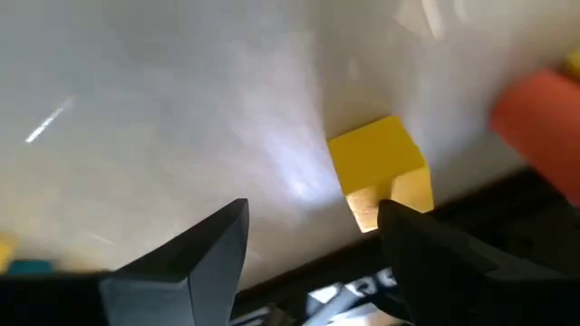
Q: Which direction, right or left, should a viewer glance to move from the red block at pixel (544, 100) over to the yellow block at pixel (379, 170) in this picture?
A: Left.
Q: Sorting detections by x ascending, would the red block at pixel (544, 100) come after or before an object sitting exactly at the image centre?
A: After.
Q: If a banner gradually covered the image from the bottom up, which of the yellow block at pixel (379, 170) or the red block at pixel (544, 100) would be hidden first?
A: The yellow block.
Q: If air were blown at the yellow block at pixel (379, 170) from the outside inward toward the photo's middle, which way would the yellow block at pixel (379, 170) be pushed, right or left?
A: Left.
